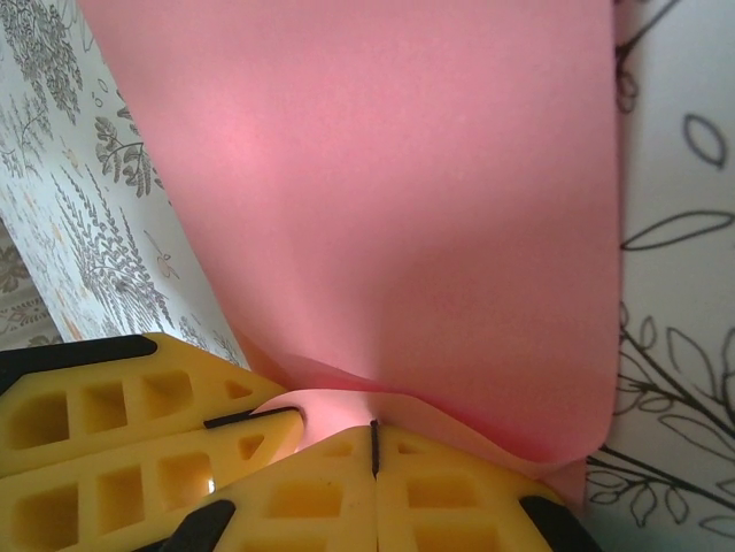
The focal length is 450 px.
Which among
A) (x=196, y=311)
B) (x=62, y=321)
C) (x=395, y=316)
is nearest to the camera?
(x=395, y=316)

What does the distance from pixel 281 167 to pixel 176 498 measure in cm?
7.1

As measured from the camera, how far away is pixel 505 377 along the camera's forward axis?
0.06 metres

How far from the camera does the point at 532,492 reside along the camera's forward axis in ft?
0.21

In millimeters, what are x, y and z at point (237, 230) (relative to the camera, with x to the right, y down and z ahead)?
(-30, -10, 99)

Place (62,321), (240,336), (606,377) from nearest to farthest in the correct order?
(606,377), (240,336), (62,321)

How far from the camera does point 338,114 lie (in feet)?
0.21

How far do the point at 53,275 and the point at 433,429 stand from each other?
0.41 m

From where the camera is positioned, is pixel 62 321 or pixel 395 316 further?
pixel 62 321

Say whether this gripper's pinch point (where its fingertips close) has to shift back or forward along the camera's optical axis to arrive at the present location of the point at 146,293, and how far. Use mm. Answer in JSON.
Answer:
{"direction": "forward", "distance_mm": 91}

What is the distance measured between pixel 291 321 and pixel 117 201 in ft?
0.34

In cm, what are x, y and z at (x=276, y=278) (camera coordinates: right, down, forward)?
(-2.0, 0.1, 9.5)

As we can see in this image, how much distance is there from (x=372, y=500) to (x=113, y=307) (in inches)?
9.38

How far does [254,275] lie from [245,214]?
0.049 ft

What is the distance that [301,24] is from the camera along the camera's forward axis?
0.203ft

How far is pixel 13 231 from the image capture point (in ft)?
1.56

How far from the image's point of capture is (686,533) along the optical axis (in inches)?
2.09

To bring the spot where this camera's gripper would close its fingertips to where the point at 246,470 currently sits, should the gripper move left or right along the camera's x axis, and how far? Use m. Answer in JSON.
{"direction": "left", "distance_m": 0.028}

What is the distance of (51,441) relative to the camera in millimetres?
93

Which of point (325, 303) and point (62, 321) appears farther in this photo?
point (62, 321)

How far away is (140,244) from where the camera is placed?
0.536 feet

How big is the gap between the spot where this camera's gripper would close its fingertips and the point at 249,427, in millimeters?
30

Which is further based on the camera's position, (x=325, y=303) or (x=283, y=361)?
(x=283, y=361)

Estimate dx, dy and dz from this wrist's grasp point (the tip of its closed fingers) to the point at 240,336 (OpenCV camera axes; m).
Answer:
(-0.037, -0.019, 0.028)

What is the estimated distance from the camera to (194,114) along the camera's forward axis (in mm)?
92

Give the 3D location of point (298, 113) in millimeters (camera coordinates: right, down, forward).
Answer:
(-11, -25, 70)

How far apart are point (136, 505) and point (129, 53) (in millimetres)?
96
